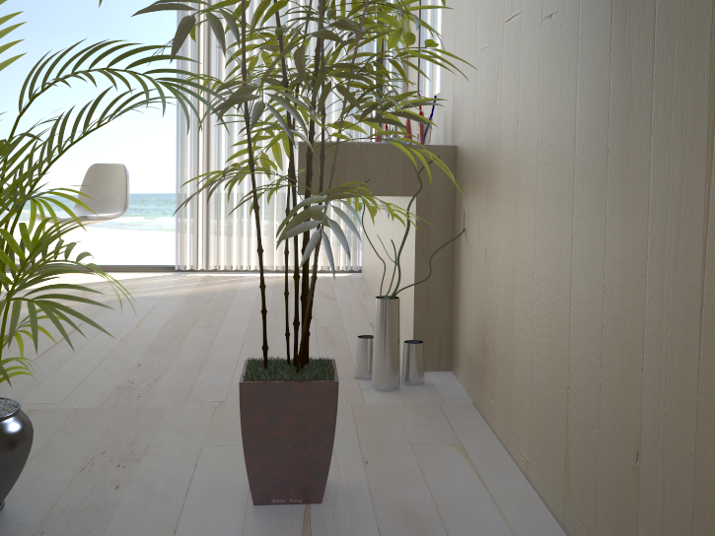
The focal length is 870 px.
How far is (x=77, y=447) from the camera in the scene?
2.21 metres

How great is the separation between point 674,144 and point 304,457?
1.01 m

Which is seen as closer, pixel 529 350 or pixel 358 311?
pixel 529 350

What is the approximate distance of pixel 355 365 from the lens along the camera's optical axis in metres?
2.92

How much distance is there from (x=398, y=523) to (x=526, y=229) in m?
0.72

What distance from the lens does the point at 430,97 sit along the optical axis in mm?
3503

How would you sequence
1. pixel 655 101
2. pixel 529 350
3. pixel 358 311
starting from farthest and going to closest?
pixel 358 311 → pixel 529 350 → pixel 655 101

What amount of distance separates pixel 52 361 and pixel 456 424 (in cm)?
151

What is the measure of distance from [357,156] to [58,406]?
119 centimetres

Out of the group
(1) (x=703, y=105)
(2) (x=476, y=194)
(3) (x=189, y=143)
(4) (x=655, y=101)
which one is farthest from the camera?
(3) (x=189, y=143)

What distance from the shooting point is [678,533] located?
1.22 m

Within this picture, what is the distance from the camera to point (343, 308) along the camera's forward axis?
425 centimetres

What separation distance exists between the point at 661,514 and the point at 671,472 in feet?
0.25

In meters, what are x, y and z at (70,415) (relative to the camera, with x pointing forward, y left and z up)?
(2.48, 0.79, -0.40)

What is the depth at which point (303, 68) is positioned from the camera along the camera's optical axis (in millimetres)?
1427

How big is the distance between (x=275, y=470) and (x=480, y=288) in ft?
3.08

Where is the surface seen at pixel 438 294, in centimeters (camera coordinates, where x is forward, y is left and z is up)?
(298, -28, -9)

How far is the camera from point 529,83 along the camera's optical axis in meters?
1.99

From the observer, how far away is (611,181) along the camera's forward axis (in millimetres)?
1459

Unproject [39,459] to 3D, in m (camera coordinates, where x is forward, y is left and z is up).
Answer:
(2.13, 0.74, -0.45)

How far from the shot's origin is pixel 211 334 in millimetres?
3604

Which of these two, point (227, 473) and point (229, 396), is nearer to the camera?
point (227, 473)

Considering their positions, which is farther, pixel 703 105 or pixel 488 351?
pixel 488 351
